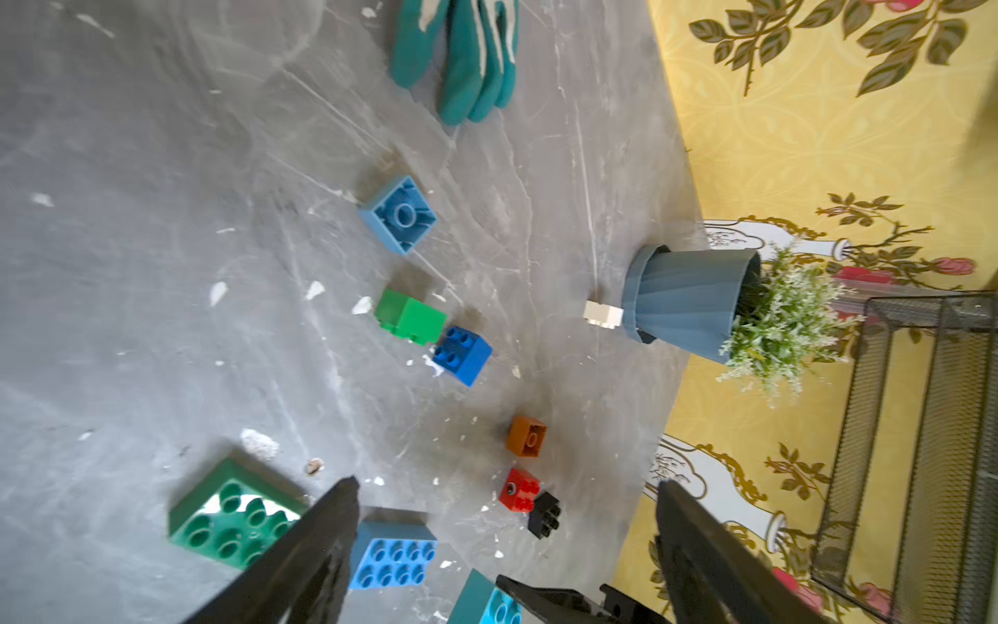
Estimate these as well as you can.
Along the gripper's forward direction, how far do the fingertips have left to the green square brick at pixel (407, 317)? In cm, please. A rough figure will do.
12 cm
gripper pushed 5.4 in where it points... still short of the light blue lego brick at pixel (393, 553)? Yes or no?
No
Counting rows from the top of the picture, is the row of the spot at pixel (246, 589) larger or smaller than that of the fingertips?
Larger
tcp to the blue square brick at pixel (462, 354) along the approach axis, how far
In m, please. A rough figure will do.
0.15 m
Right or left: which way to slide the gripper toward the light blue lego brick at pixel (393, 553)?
Left
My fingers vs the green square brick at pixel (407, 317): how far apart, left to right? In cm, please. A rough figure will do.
Left 6 cm
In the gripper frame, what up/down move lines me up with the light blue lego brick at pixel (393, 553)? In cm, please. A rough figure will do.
Down 17 cm
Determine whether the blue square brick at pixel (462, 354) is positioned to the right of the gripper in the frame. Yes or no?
No
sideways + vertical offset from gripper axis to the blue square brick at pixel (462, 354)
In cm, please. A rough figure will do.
Left 3 cm; down 6 cm
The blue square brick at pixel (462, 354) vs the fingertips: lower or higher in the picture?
Higher
